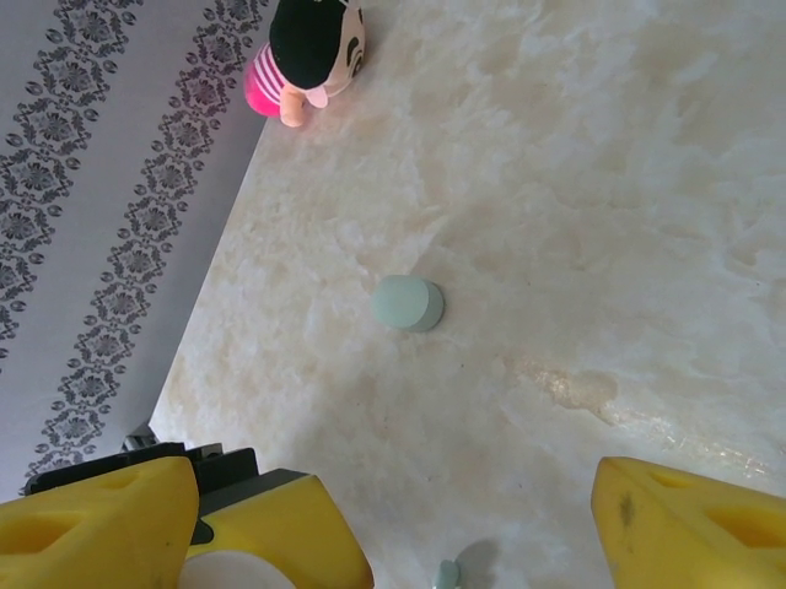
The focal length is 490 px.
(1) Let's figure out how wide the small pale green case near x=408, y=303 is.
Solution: That'd be about 4.0 centimetres.
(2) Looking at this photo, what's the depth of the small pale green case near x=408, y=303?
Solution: 36.1 centimetres or so.
